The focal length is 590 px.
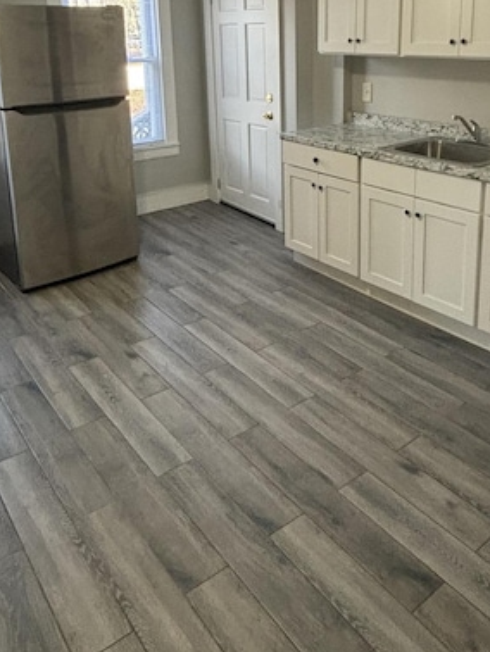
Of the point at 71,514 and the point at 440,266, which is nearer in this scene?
the point at 71,514

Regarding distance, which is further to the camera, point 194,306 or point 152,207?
point 152,207

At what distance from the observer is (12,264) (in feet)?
12.2

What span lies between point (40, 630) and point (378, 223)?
2.22 meters

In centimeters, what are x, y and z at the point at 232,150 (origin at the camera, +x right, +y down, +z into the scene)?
(-11, -150, 471)

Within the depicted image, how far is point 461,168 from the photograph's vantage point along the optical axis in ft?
8.52

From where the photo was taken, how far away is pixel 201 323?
326 cm

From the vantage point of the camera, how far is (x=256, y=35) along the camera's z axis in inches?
156

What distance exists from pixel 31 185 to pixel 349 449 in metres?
2.36

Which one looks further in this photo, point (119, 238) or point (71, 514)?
point (119, 238)

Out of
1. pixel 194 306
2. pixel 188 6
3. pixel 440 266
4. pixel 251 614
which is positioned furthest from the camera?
pixel 188 6

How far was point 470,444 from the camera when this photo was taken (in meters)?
2.37

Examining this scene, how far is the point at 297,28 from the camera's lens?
3623mm

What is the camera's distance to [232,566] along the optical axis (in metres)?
2.00

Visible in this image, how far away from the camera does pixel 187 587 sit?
6.42 ft

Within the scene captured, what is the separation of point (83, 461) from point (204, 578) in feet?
2.27

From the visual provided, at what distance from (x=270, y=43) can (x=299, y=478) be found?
9.77 feet

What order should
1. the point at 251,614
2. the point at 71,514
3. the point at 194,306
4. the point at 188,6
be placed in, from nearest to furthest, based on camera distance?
the point at 251,614 → the point at 71,514 → the point at 194,306 → the point at 188,6

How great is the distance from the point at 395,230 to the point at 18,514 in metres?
2.06

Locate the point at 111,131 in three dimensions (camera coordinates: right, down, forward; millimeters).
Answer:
(-856, -1268, 3615)

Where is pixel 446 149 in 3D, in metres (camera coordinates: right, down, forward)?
(1.19, -1.06, 3.25)

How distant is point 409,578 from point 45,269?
267 cm

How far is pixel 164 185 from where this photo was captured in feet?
16.2
